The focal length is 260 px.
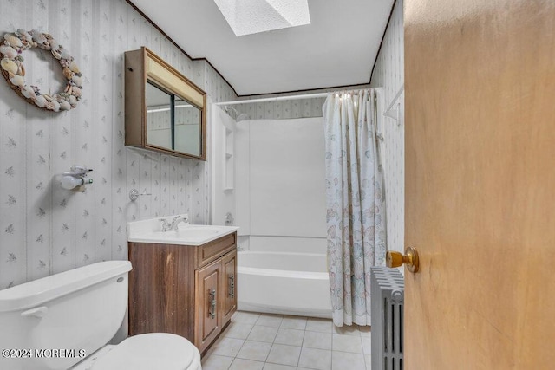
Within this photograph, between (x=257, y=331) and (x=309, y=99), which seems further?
(x=309, y=99)

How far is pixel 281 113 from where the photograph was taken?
3.29 m

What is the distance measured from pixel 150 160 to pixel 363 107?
5.76 ft

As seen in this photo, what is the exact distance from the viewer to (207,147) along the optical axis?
2.52 meters

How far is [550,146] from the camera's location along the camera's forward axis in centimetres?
26

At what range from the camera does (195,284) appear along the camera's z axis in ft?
5.12

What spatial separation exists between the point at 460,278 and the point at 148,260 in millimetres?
1670

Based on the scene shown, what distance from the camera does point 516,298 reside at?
0.31 meters

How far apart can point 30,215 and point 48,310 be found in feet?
1.41

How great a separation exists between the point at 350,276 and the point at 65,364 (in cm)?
184

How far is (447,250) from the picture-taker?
0.48m

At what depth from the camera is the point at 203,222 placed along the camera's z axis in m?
2.42

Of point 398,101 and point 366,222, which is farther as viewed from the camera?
point 366,222

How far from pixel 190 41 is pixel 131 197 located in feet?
4.43

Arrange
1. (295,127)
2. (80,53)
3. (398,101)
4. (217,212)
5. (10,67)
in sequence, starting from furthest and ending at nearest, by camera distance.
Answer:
(295,127)
(217,212)
(398,101)
(80,53)
(10,67)

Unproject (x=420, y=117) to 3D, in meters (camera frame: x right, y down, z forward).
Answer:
(0.34, -0.16, 0.62)

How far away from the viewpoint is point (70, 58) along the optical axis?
1.27 m

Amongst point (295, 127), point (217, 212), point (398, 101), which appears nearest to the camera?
point (398, 101)

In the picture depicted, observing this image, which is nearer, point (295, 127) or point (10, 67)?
point (10, 67)

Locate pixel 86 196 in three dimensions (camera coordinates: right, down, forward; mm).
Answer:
(-1027, 61, 1370)

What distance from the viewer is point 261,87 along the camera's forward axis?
3021mm

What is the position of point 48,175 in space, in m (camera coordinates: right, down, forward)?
(-1.07, -0.04, 1.20)

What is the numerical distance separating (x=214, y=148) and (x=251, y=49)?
3.21ft
